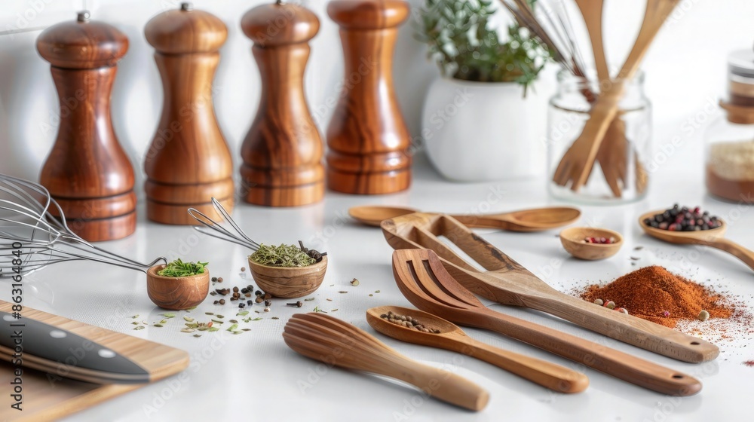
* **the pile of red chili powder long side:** 10.1 centimetres
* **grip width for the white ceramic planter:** 11.2 centimetres
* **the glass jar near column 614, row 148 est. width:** 9.4 centimetres
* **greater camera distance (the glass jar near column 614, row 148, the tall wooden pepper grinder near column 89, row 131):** The glass jar
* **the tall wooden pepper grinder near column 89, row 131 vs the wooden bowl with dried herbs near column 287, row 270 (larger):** The tall wooden pepper grinder
